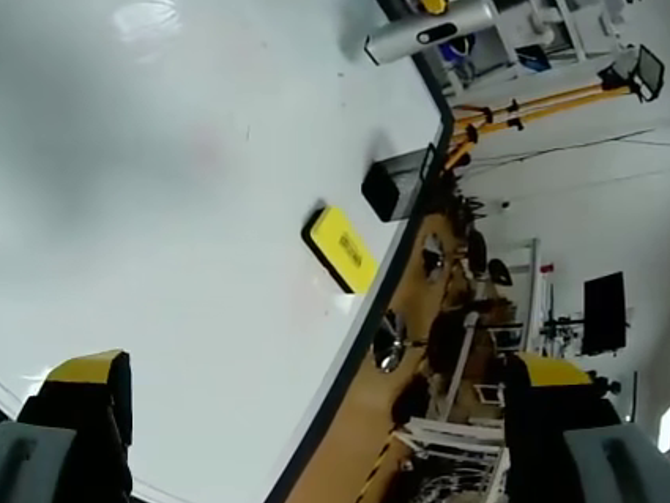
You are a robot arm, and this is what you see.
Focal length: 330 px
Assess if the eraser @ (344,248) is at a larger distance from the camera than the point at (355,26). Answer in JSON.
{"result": false}
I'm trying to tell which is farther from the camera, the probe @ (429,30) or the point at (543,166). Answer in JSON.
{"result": "point at (543,166)"}
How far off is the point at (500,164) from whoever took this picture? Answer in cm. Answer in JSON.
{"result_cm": 251.7}
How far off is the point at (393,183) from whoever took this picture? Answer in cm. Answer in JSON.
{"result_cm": 47.5}
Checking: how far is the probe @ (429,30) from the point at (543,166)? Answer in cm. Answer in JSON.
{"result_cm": 260.8}
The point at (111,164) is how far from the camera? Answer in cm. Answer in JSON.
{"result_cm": 21.5}
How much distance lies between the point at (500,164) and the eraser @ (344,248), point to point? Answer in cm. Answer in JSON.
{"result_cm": 265.4}
